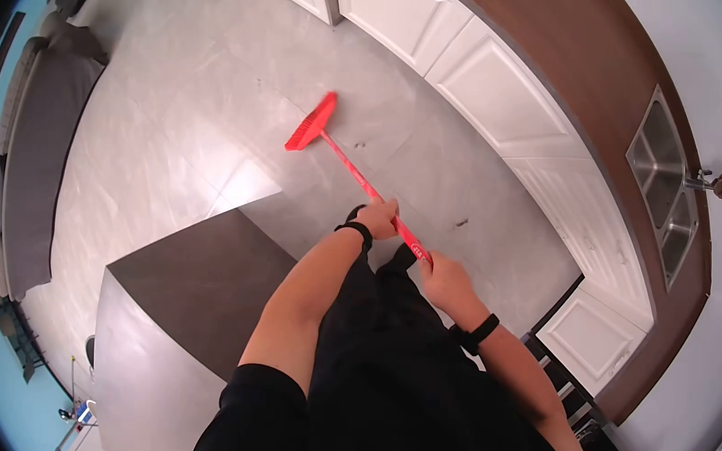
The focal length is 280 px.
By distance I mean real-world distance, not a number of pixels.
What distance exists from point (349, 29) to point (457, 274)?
1.274 m

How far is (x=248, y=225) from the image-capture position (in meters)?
1.267

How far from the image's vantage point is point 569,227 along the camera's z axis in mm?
1073

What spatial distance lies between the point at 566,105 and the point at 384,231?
548 mm

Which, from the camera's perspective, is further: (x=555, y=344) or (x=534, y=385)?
(x=555, y=344)

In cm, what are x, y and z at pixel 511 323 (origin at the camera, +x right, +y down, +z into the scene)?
(94.5, 62.1, 150.8)

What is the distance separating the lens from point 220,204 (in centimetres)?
136.0

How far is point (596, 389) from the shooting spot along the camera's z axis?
2.621 feet

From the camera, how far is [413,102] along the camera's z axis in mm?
1229

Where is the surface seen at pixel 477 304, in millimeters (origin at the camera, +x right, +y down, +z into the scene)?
(185, 126, 406)

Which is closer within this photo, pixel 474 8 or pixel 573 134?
pixel 474 8

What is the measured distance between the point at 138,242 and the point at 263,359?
1.727 metres

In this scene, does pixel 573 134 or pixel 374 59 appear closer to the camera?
pixel 573 134

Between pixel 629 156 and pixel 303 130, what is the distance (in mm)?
1282

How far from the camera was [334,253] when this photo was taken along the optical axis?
426 mm

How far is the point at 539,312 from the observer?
1.528 m

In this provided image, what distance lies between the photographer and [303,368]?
0.267 m

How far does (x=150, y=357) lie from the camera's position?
50.5cm

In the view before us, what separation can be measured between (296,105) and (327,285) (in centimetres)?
111.1

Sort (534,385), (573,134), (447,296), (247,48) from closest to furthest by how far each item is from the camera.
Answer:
(534,385), (447,296), (573,134), (247,48)

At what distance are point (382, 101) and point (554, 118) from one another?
2.721 ft

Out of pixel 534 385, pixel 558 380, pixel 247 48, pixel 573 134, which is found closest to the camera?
pixel 534 385

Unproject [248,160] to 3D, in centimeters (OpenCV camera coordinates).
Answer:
(-57.8, -32.8, 132.0)
